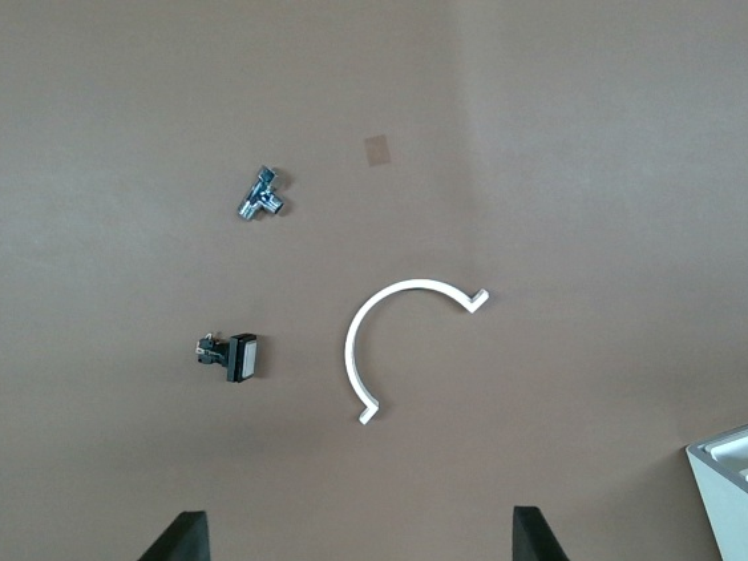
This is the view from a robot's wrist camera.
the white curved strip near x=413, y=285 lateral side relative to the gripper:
Right
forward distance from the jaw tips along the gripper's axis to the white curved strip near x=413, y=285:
40.6 cm
